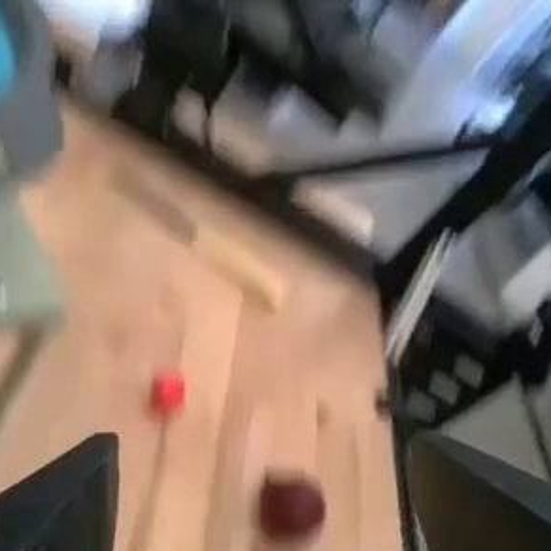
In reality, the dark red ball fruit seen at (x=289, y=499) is 45 millimetres wide.
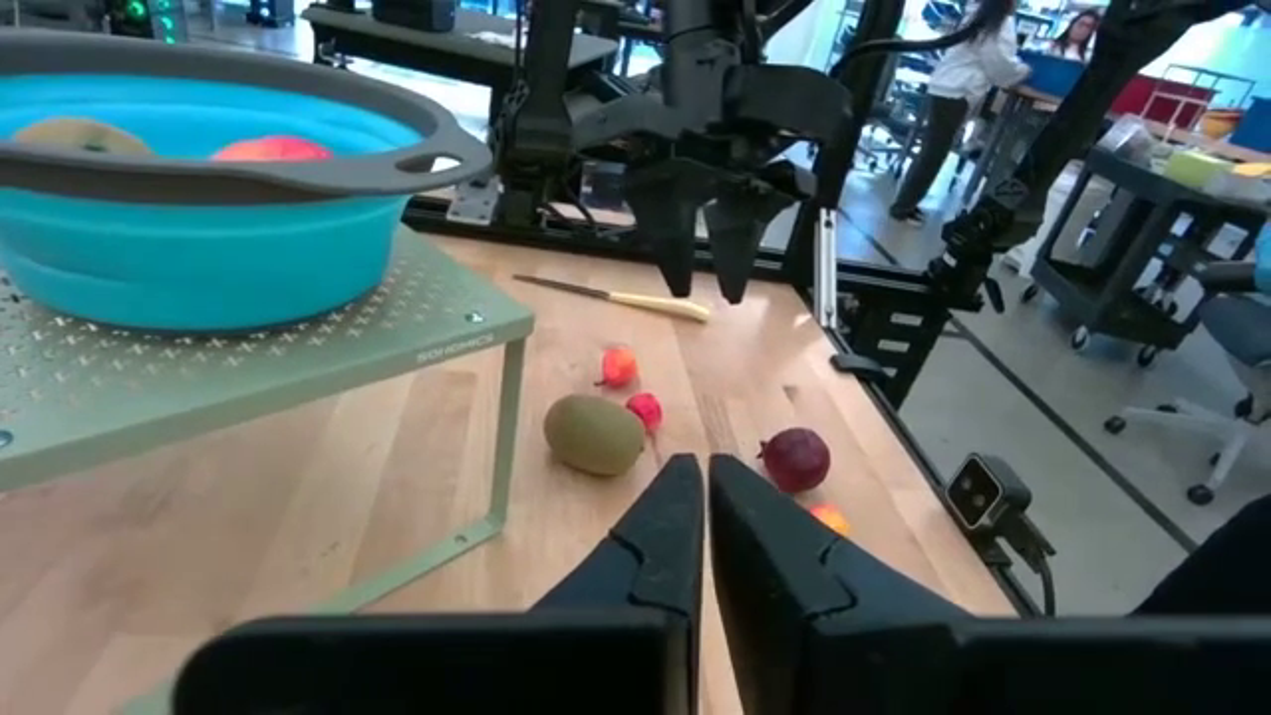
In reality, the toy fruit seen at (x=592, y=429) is 68 millimetres wide.
